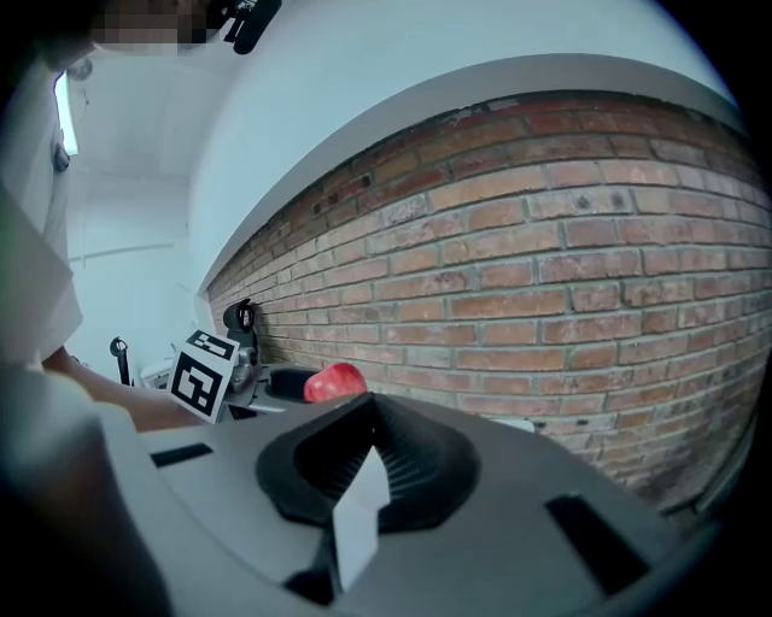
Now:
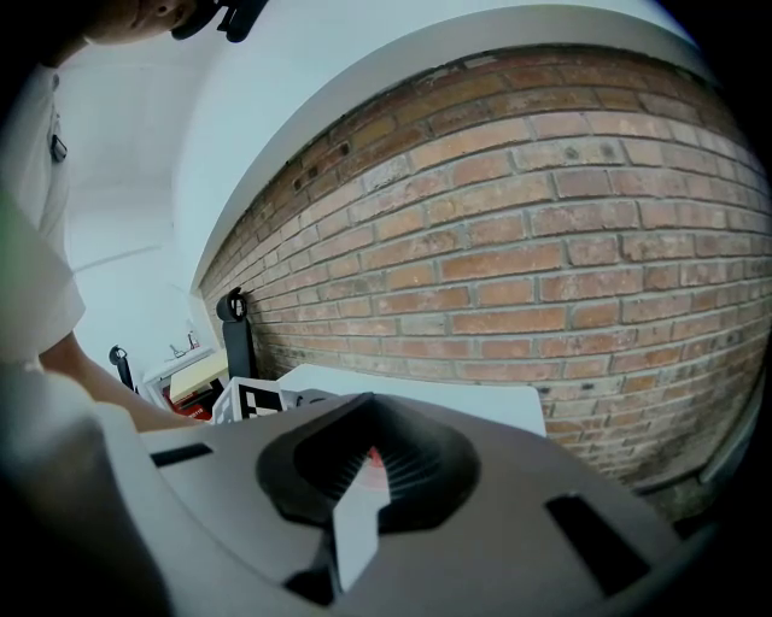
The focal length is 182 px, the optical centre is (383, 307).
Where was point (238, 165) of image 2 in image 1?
[260, 183]
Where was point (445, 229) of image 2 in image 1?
[457, 270]
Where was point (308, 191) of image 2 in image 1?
[327, 216]
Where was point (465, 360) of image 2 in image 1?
[466, 393]
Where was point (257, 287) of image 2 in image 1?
[267, 300]
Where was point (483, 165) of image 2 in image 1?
[497, 212]
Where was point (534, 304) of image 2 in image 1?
[536, 345]
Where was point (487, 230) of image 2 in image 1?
[497, 275]
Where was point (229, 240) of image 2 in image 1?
[243, 251]
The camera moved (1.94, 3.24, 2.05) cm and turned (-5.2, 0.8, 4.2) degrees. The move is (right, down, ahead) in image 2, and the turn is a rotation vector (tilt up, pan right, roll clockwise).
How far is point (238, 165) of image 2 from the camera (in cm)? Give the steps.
Match in image 1: (260, 183)
Lens distortion: too large to triangulate
Depth by eye ≈ 36.7 cm
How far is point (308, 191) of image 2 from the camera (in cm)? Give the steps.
Match in image 1: (327, 216)
Lens distortion: too large to triangulate
Depth by eye ≈ 45.0 cm
